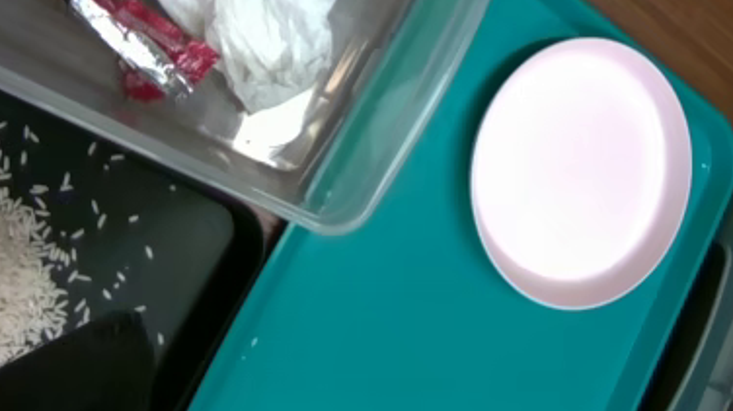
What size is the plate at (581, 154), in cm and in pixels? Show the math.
Actual size: about 18.8 cm
Opposite edges: (581, 39), (581, 308)
Size in the image = 308 - 39 = 269 px
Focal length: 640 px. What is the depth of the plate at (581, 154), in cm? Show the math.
Distance from the camera = focal length * actual size / size in the image = 640 * 18.8 / 269 = 44.7 cm
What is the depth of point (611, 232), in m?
0.47
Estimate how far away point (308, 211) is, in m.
0.28
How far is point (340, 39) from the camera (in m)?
0.37
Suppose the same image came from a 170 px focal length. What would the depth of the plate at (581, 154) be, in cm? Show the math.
Distance from the camera = focal length * actual size / size in the image = 170 * 18.8 / 269 = 11.9 cm
